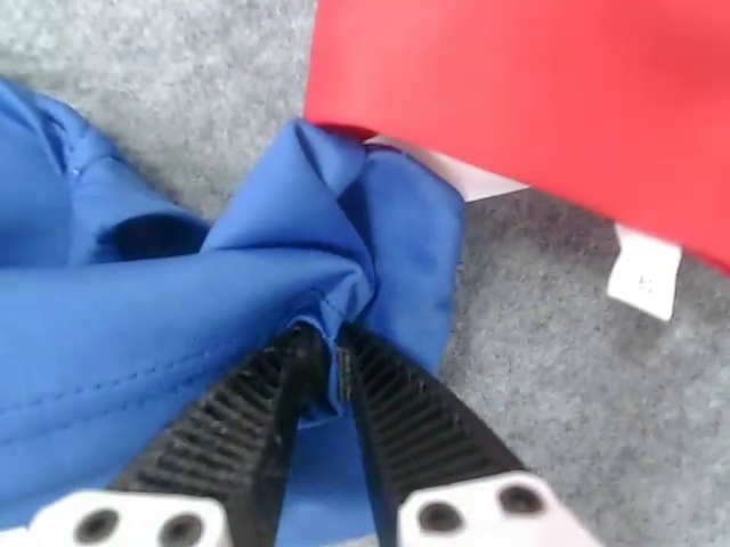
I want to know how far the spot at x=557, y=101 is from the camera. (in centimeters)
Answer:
It's roughly 9.5 cm from the lens.
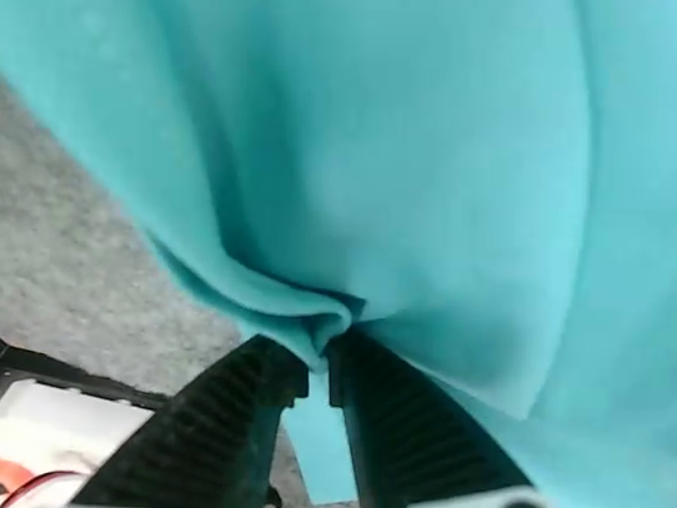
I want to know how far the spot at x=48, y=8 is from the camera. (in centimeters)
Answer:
It's roughly 8.5 cm from the lens.
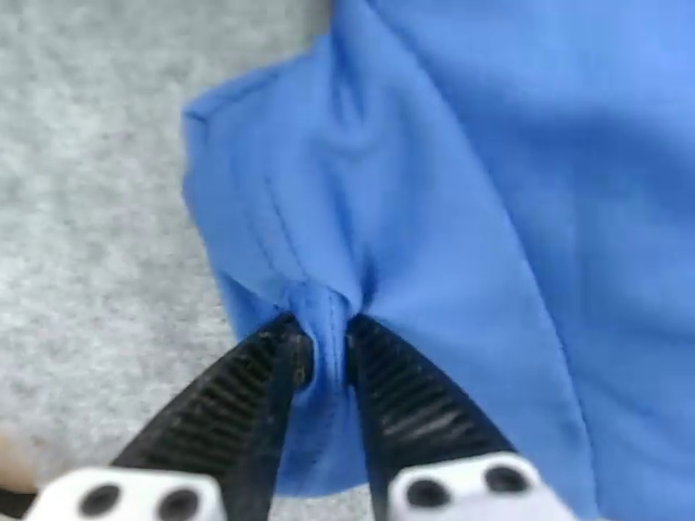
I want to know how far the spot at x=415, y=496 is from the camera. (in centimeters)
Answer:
It's roughly 7.6 cm from the lens.
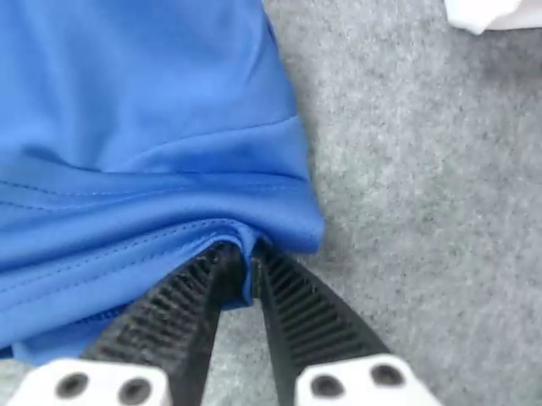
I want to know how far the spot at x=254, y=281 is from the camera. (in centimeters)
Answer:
It's roughly 12.2 cm from the lens.
